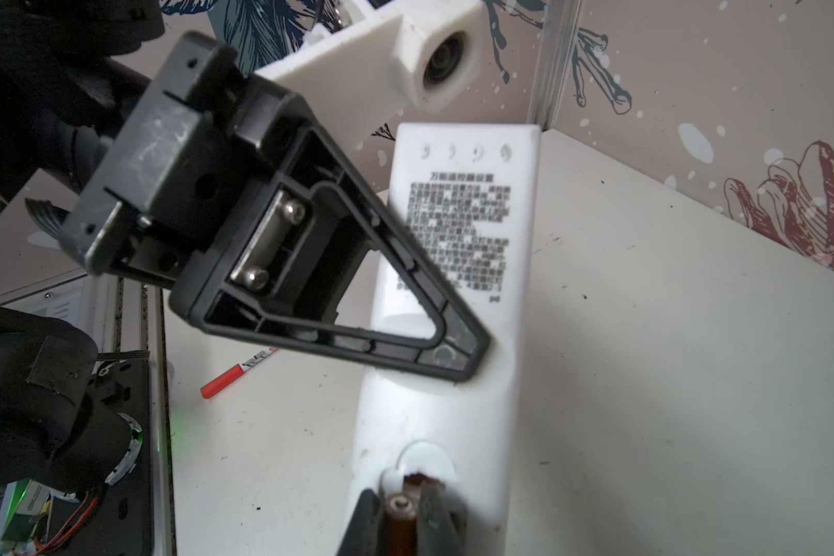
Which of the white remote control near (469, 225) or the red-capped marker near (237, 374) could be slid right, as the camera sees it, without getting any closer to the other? the white remote control
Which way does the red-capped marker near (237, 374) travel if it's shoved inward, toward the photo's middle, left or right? right
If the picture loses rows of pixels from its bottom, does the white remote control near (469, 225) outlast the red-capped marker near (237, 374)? yes
